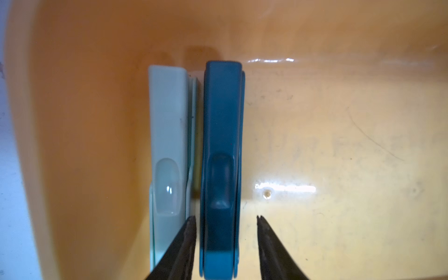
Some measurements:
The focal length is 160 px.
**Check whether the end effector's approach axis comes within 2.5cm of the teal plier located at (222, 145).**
No.

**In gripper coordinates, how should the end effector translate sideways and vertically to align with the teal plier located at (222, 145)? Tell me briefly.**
Move the gripper 0.1cm to the left and 4.4cm up.

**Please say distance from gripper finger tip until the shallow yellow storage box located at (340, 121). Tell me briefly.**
My estimate: 11.3cm.

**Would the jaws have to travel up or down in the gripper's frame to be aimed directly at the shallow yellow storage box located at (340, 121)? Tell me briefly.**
Go up.

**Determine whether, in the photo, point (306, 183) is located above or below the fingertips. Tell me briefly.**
In the photo, point (306, 183) is above the fingertips.

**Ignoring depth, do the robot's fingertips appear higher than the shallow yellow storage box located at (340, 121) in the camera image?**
No.

